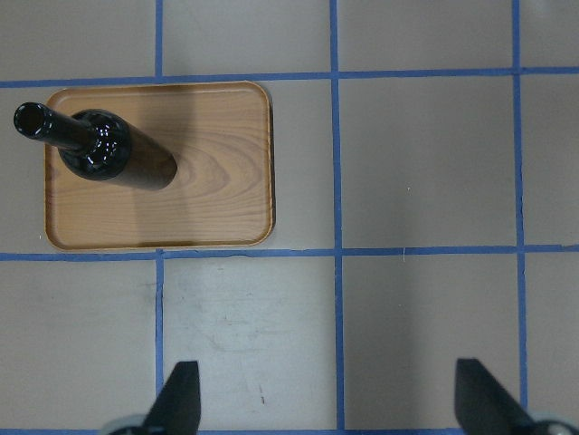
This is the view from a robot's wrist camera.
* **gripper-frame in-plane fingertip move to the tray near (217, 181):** Left 11.3 cm / up 6.4 cm.
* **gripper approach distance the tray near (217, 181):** 41.3 cm.
